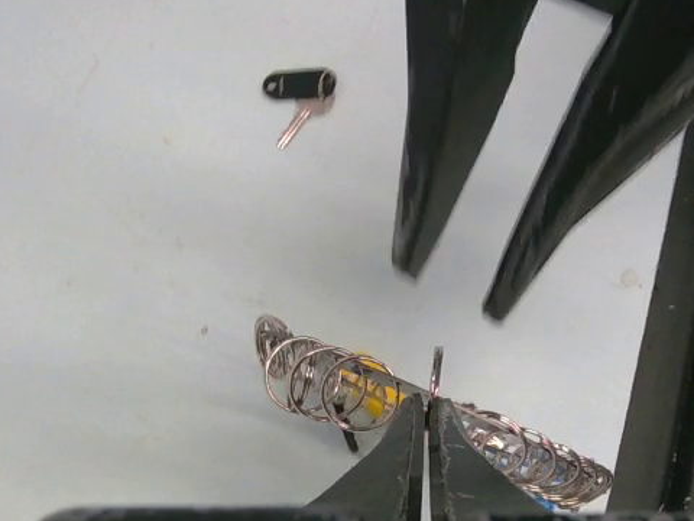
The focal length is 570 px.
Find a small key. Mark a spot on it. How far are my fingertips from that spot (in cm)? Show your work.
Where the fingertips would meet: pixel (425, 411), depth ≈ 14.9 cm
Small key: pixel (317, 83), depth ≈ 37.3 cm
Ahead = object depth - fingertip depth = 37.3 - 14.9 = 22.4 cm
Right of the fingertips ≈ -7.5 cm
Down from the fingertips ≈ -19.1 cm
Total distance = √(ahead² + right² + down²) = √(22.4² + (-7.5)² + (-19.1)²) = 30.4 cm
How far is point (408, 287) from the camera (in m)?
0.339
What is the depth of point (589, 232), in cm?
35.6
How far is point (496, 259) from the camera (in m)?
0.347
